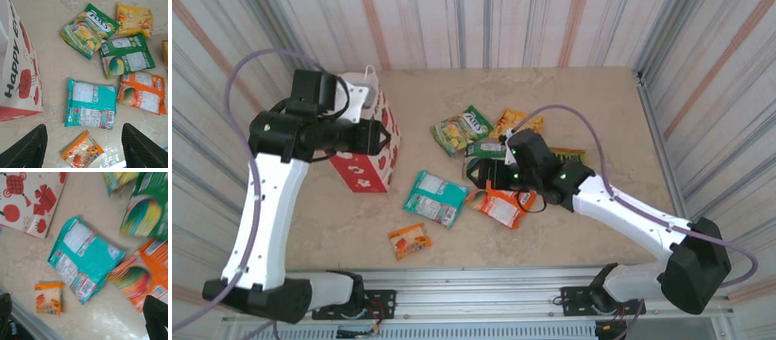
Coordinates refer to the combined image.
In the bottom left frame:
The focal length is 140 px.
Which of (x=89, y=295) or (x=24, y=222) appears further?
(x=24, y=222)

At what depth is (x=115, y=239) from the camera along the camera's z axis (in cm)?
27.4

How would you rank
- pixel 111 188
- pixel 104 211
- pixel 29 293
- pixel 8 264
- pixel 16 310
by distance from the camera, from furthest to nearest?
1. pixel 8 264
2. pixel 16 310
3. pixel 29 293
4. pixel 104 211
5. pixel 111 188

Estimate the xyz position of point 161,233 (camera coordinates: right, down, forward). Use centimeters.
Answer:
(11.1, -3.3, 20.2)

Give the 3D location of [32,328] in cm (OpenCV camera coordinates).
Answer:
(-14.5, 20.3, 38.1)

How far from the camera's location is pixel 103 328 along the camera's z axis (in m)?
0.264

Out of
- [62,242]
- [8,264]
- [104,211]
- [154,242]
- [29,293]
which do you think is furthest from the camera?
[8,264]

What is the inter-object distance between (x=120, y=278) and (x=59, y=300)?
15.8cm

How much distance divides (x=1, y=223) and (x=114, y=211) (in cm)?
24.4

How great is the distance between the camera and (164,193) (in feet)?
0.681

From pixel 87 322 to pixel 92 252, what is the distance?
0.145 m

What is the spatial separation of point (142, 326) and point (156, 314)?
0.173 m

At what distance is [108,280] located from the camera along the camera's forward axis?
270 mm

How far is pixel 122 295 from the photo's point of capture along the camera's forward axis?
0.251 meters

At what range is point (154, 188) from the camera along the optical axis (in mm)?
217

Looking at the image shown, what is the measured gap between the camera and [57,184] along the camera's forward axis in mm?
358

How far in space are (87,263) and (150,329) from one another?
0.188 meters

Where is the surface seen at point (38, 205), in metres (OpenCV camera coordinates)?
(-0.112, -0.124, 0.333)

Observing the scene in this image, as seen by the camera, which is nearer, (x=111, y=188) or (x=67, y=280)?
(x=111, y=188)

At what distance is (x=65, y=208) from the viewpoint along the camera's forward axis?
36.2cm

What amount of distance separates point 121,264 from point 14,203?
255 mm

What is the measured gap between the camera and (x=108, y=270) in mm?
249

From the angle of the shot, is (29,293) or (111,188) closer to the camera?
(111,188)
